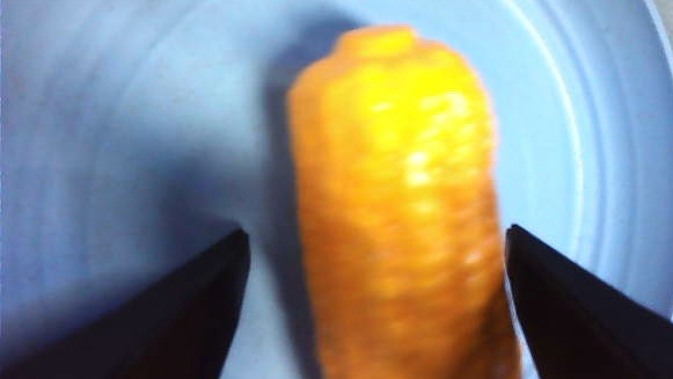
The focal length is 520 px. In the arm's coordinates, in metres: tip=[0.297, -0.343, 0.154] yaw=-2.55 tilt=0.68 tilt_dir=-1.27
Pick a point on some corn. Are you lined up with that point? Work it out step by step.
Corn: pixel (389, 115)
Spot straight below the gripper: (383, 241)
Gap right in the picture ~ -0.005 m
Gap up in the picture ~ 0.024 m
Picture right, in the arm's axes = (cos(yaw), sin(yaw)) = (cos(-2.55), sin(-2.55)) = (-0.830, -0.558)
Picture up, in the arm's axes = (-sin(yaw), cos(yaw)) = (0.558, -0.830)
Move = gap right * picture right + gap up * picture up = -0.005 * (-0.830, -0.558) + 0.024 * (0.558, -0.830) = (0.018, -0.017) m
Goal = tip + move = (0.297, -0.343) + (0.018, -0.017) = (0.315, -0.360) m
Distance to move = sqrt(0.018**2 + (-0.017)**2) = 0.025 m
Lined up (within 0.02 m)? 0.025 >= 0.02, so no
